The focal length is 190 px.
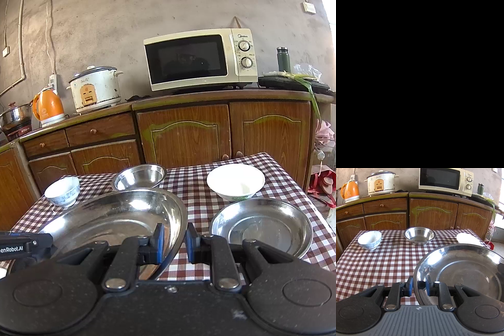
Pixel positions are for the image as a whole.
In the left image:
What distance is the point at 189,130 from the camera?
755 millimetres

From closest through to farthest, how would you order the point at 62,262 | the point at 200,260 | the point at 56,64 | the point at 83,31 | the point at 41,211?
1. the point at 62,262
2. the point at 200,260
3. the point at 41,211
4. the point at 83,31
5. the point at 56,64

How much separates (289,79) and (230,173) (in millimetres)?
522

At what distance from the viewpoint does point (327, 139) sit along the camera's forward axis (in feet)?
2.455

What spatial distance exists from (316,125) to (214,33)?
58.5 cm

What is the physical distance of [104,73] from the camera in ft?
2.851

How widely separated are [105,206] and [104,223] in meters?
0.020

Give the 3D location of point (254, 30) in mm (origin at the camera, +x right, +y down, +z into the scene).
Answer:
(533, -883, 894)

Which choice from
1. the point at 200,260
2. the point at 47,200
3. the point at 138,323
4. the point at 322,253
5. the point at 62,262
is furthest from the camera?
the point at 47,200

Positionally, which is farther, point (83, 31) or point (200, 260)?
point (83, 31)

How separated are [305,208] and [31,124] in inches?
63.73

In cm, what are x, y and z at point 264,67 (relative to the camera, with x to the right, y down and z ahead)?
(60.0, -65.0, 98.1)

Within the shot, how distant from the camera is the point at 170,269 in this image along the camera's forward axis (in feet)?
1.004

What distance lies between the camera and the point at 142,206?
0.198 meters

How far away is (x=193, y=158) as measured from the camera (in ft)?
2.613

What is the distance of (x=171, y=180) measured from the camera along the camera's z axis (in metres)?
0.610

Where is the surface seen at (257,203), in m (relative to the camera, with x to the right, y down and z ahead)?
(0.208, 0.080, 0.408)

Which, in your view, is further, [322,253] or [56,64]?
[56,64]

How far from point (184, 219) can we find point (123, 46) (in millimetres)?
1306

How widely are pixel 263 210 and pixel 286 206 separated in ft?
0.182

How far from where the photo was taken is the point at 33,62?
3.819 ft

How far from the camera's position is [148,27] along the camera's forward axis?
39.30 inches

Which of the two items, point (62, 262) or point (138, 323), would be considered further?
point (62, 262)
